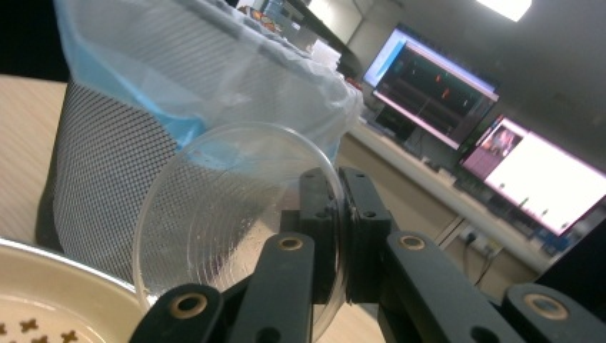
- How far off is the surface at (495, 159) from the surface at (368, 235), in feet? Reply in plain English.
- Roughly 6 feet.
- The surface at (578, 120) is how far from the camera, in feet? Reply in plain English.
- Roughly 10 feet from the viewpoint.
- In this picture, how far from the camera is the surface at (530, 46), in feet? Reply in plain English.
- It's 10 feet away.
- Hey, which is nearer the camera, the surface at (368, 235) or the surface at (453, 169)? Reply in plain English.
- The surface at (368, 235) is closer.
- Seen from the camera, which is farther off, the surface at (495, 159) or the surface at (249, 30)? Reply in plain English.
- My answer is the surface at (495, 159).
- Determine whether the surface at (322, 89) is positioned at a distance of less than 1 foot from the camera. Answer yes or no.
- yes
